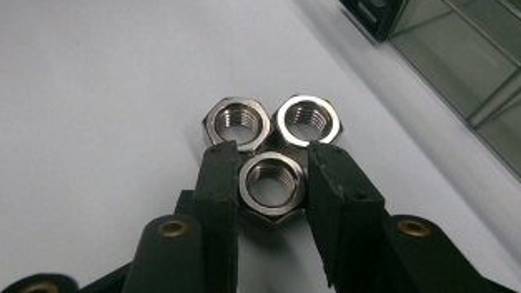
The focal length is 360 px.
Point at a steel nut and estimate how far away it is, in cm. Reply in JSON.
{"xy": [273, 167], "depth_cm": 9.8}
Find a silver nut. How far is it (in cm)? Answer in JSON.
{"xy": [237, 112], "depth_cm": 10.5}
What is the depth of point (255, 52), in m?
0.147
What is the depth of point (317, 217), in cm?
8.5
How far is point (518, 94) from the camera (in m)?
0.107
